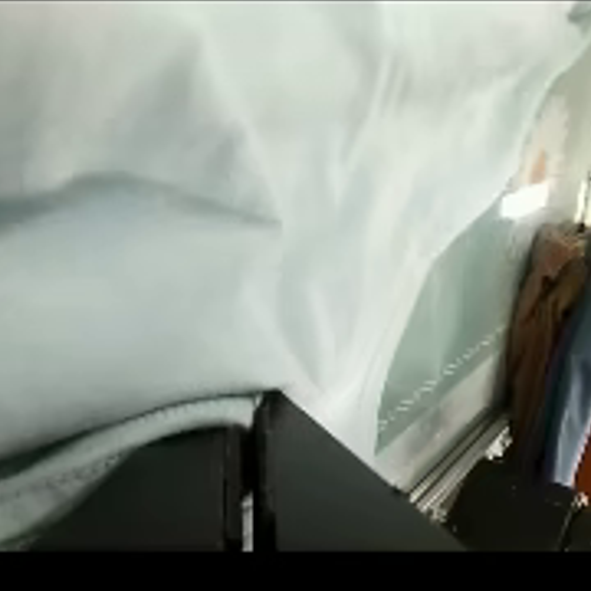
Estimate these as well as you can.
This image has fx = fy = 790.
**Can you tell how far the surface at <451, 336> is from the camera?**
The surface at <451, 336> has a depth from the camera of 50.9 centimeters.

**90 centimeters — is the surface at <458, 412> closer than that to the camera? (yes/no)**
Yes

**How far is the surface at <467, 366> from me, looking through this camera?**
The surface at <467, 366> has a depth from the camera of 55.2 centimeters.

